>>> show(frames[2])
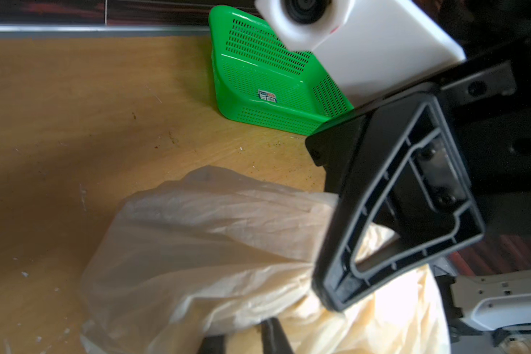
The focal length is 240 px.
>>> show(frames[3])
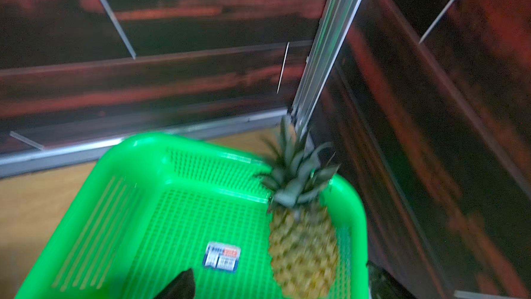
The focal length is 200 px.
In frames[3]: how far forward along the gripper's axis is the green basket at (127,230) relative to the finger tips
The green basket at (127,230) is 6 inches ahead.
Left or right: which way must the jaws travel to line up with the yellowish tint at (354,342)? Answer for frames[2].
That's right.
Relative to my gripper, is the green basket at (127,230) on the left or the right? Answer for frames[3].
I'm going with left.
